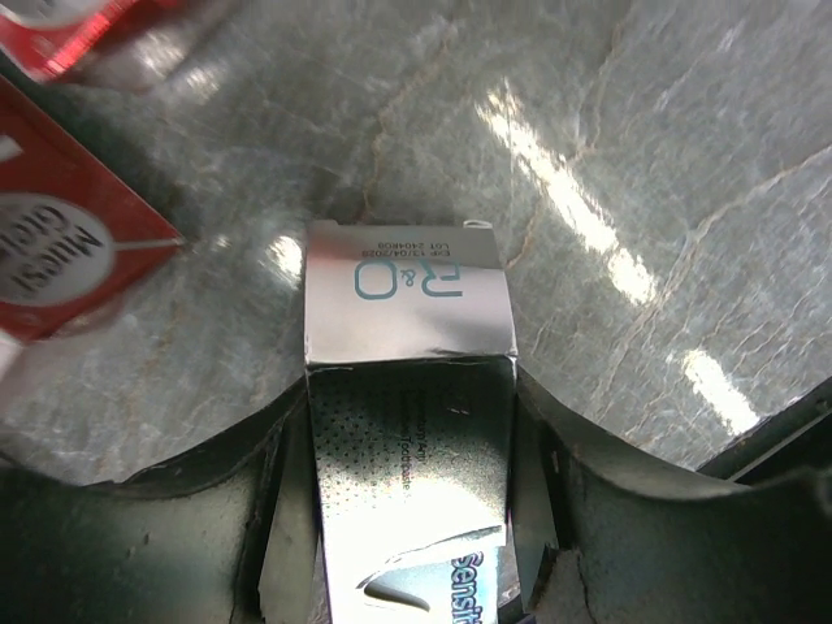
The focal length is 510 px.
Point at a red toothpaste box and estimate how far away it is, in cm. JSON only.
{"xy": [82, 237], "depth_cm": 11.2}
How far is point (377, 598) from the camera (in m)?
0.13
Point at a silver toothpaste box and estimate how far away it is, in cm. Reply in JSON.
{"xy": [411, 345], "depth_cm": 10.9}
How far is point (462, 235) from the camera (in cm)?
12.6
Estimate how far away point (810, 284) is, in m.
0.16
